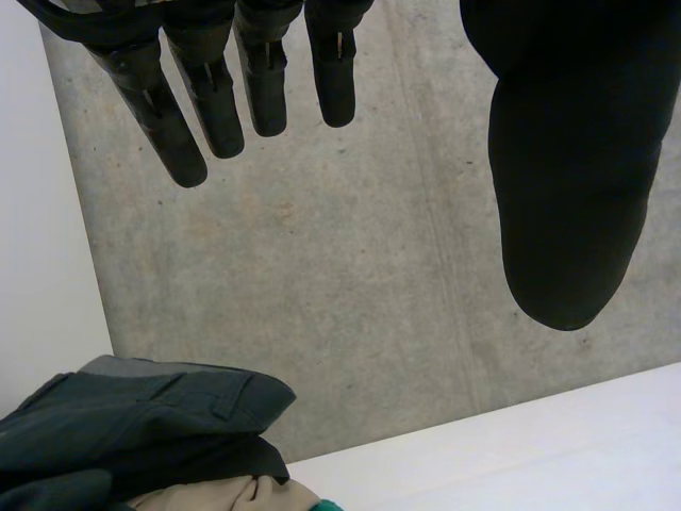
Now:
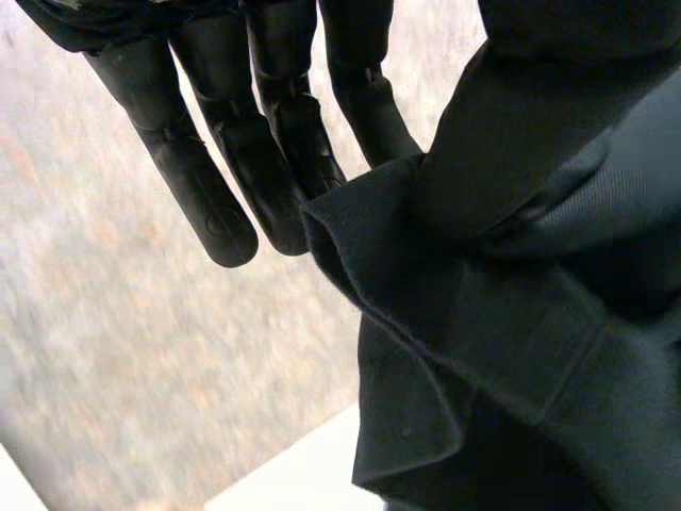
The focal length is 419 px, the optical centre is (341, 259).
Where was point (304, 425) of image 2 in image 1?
[363, 431]
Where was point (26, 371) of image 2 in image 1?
[149, 298]
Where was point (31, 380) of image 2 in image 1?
[150, 308]
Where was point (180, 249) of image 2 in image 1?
[307, 236]
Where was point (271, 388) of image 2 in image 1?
[345, 386]
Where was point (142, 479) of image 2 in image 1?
hidden
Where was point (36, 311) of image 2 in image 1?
[173, 251]
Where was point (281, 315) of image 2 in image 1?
[375, 324]
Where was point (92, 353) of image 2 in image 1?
[205, 302]
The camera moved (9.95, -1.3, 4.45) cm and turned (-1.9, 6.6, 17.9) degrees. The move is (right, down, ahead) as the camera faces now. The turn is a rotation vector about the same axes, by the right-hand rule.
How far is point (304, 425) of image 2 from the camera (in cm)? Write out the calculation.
Match in image 1: (363, 431)
Lens distortion: small
Without the rotation = (363, 431) rotated by (1.9, -6.6, -17.9) degrees = (364, 407)
Parallax in x = 364 - 304 = 60 px
Pixels from centre = 364 - 341 = 23 px
Depth = (focal length × move right - pixels from centre × move ahead) / parallax = (419 × 9.95 - 23 × 4.45) / 60 = (4169.05 - 102.35) / 60 = 4066.7 / 60 = 67.8 cm
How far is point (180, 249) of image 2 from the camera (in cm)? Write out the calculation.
Match in image 1: (307, 236)
Lens distortion: small
Without the rotation = (307, 236) rotated by (1.9, -6.6, -17.9) degrees = (251, 241)
Parallax in x = 251 - 180 = 71 px
Pixels from centre = 251 - 341 = -90 px
Depth = (focal length × move right - pixels from centre × move ahead) / parallax = (419 × 9.95 - (-90) × 4.45) / 71 = (4169.05 - (-400.5)) / 71 = 4569.55 / 71 = 64.4 cm
